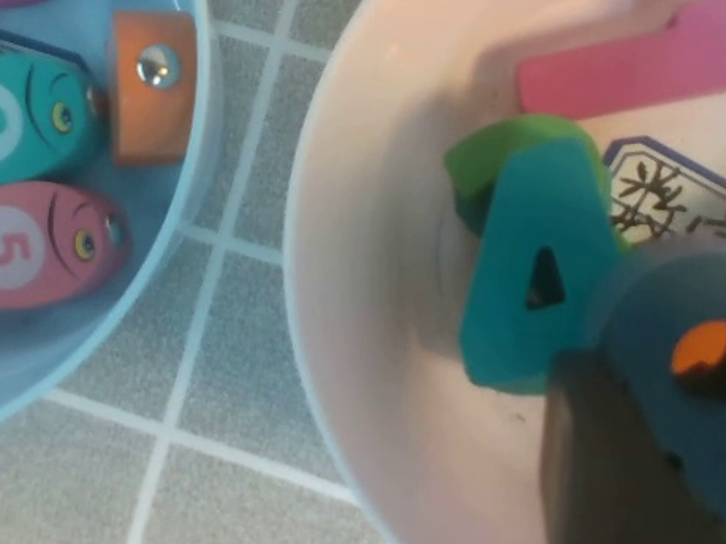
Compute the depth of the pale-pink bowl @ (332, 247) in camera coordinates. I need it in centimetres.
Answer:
Roughly 14.5 centimetres.
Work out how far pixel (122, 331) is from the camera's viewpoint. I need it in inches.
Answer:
7.5 inches from the camera.
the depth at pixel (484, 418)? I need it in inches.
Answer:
Estimated at 6.9 inches.
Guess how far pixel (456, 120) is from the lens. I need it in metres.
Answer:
Close to 0.169 metres.
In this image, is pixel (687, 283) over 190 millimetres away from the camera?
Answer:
No
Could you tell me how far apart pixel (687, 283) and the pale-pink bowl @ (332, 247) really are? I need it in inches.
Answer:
Around 2.1 inches, point to point.
